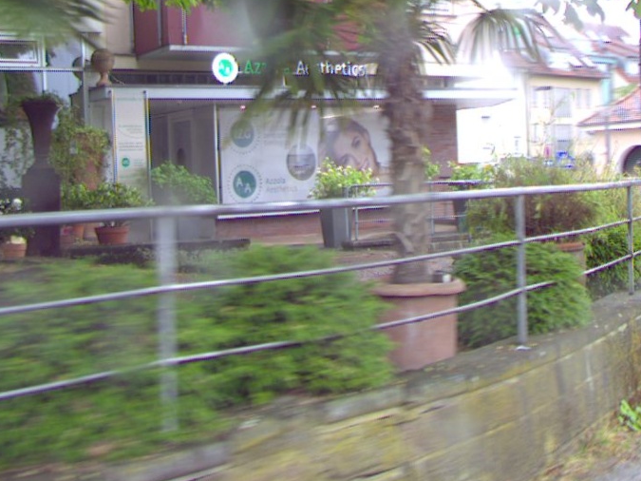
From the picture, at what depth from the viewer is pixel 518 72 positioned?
231ft

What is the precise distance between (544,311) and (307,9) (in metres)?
2.23

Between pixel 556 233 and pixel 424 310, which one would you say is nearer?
pixel 424 310

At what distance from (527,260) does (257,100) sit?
2037 mm

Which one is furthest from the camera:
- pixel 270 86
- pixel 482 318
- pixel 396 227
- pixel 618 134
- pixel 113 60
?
pixel 618 134

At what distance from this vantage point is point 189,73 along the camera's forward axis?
16649 mm

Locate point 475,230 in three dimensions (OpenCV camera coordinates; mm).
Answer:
(1129, -79, 6939)

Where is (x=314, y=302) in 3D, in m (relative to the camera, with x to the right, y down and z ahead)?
(-0.03, 0.25, 4.04)

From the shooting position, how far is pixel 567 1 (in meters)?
5.60

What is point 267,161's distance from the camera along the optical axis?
56.1ft

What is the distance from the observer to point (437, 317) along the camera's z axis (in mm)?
4883

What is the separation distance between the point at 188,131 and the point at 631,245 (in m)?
10.8

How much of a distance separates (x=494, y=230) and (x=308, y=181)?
35.8 ft

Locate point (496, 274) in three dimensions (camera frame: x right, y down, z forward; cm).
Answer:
(104, 19, 567)

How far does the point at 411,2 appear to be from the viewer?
4.49 metres

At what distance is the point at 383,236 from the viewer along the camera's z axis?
16.5ft

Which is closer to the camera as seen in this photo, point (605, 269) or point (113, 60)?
point (605, 269)

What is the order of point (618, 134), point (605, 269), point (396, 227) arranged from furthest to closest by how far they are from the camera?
1. point (618, 134)
2. point (605, 269)
3. point (396, 227)

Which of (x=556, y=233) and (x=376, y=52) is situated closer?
(x=376, y=52)

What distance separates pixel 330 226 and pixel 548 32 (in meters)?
9.26

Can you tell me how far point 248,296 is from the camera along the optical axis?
3914mm

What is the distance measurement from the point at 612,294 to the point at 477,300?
6.49 ft

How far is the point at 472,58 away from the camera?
546cm
